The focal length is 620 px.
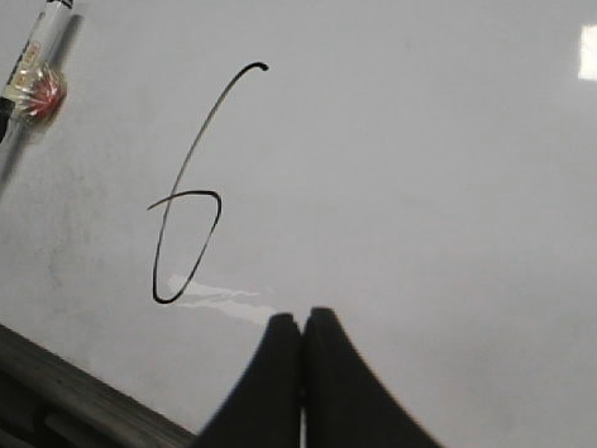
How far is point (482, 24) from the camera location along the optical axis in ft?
0.910

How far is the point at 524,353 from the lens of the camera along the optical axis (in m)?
0.236

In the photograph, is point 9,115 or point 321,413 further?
point 9,115

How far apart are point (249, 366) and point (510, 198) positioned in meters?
0.186

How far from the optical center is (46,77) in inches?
15.89

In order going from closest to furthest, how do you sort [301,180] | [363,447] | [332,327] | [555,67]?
[363,447], [332,327], [555,67], [301,180]

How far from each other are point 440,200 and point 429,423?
0.296ft

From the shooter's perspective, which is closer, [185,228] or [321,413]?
[321,413]

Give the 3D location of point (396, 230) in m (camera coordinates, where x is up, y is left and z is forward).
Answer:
(-0.003, -0.043, 0.272)

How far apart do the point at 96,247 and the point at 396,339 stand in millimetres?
188

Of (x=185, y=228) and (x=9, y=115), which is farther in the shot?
(x=9, y=115)

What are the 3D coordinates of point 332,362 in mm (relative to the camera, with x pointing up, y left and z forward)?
(-21, -5, 93)

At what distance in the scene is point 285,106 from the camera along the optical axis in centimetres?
31.9

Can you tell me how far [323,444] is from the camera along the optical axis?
0.079 m

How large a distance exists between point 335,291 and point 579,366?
102mm

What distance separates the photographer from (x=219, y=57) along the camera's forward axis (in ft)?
1.152

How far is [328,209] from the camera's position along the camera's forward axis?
29.2 cm

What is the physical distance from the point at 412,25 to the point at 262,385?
24.6 cm

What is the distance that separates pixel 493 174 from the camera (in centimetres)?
25.8

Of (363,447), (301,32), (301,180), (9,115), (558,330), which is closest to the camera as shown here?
(363,447)

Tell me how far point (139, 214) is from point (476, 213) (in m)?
0.187

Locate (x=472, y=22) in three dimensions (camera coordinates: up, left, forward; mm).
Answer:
(93, -80, 280)

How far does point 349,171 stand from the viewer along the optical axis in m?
0.291
